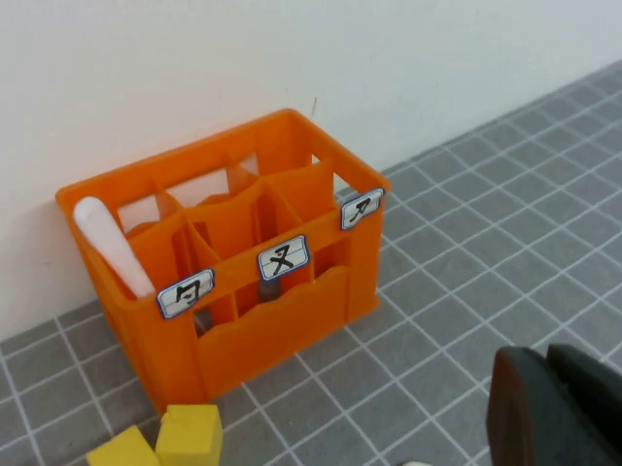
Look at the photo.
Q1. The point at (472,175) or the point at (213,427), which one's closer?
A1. The point at (213,427)

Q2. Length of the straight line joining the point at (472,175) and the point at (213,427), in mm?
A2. 429 millimeters

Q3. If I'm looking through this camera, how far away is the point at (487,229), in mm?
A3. 608 millimeters

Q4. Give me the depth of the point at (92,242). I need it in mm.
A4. 389 millimeters

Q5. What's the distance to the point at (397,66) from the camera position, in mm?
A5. 589 millimeters

